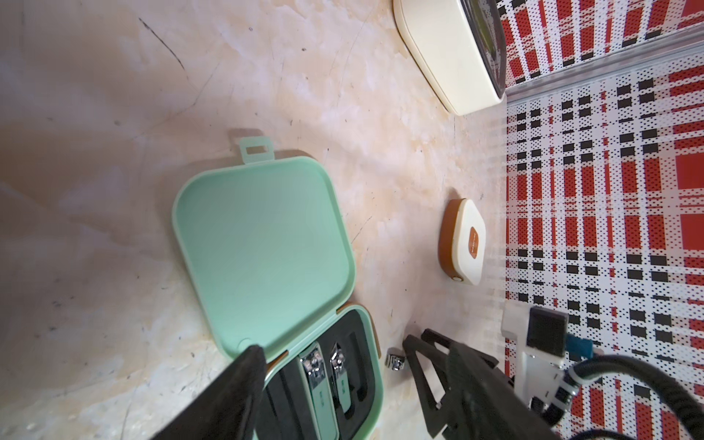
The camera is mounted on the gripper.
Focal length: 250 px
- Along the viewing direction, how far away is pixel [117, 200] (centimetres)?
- 10.8 cm
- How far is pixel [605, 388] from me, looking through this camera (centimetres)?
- 53.5 cm
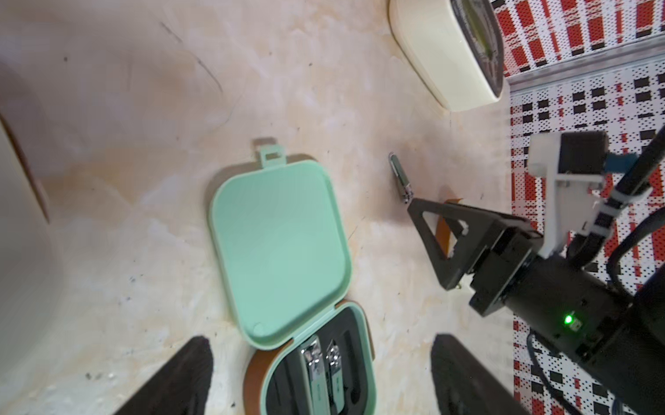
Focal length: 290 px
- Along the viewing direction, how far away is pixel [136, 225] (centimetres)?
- 14.7 cm
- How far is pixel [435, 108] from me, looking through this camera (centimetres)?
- 41.4 cm
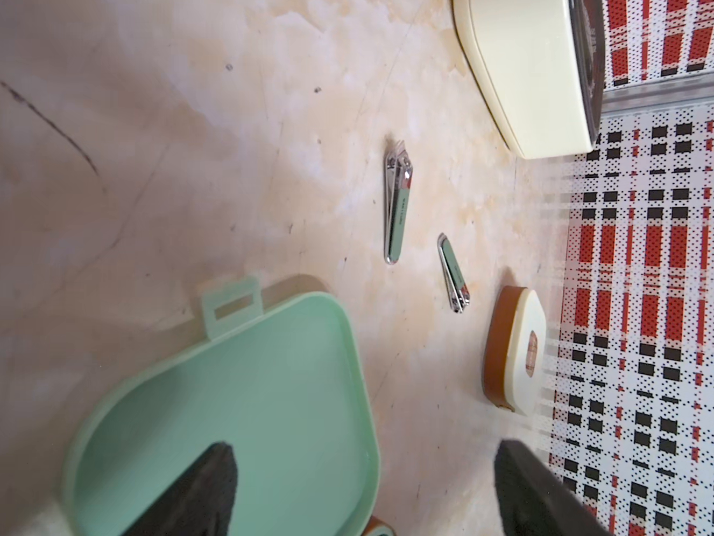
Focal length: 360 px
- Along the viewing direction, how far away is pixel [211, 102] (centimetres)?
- 11.3 cm
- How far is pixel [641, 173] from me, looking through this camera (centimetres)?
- 65.8 cm
